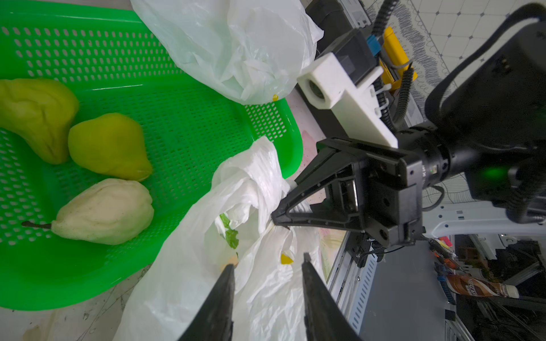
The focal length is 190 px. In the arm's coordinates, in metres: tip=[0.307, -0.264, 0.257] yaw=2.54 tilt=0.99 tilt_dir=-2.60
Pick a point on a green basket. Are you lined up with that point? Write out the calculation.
Green basket: at (93, 47)
Where the gripper would land if it went straight down: (183, 259)
Offset right in the picture ~ -0.150 m
Offset up in the picture ~ 0.228 m
Picture right, in the arm's axes = (cos(yaw), sin(yaw)) = (cos(2.54), sin(2.54)) = (-0.824, 0.566)
Picture up, in the arm's axes = (-sin(yaw), cos(yaw)) = (-0.566, -0.824)
Move = offset right * picture right + offset up * picture up = -0.150 * (-0.824, 0.566) + 0.228 * (-0.566, -0.824) = (-0.005, -0.273) m
Goal = tip + move = (0.307, -0.264) + (-0.005, -0.273) = (0.302, -0.537) m
Distance to move = sqrt((-0.005)**2 + (-0.273)**2) = 0.273 m
Lined up (within 0.02 m)? 0.273 >= 0.02, so no
